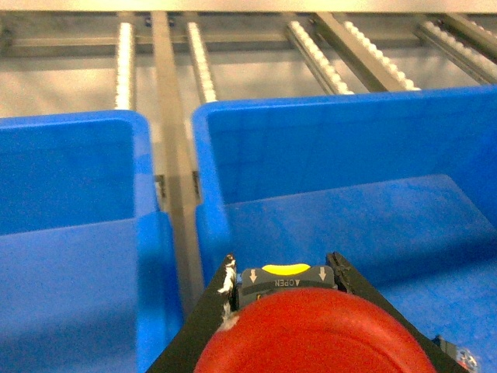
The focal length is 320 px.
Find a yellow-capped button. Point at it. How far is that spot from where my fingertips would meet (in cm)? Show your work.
Where the fingertips would meet: at (282, 267), depth ≈ 10.0 cm
Yellow-capped button: at (290, 270), depth ≈ 9.6 cm
Ahead = object depth - fingertip depth = 9.6 - 10.0 = -0.4 cm
Right of the fingertips ≈ 0.2 cm
Down from the fingertips ≈ 0.0 cm
Straight-line distance = √(ahead² + right² + down²) = √((-0.4)² + 0.2² + 0.0²) = 0.4 cm
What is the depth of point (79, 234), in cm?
37.1
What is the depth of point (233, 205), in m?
0.420
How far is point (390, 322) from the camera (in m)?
0.070
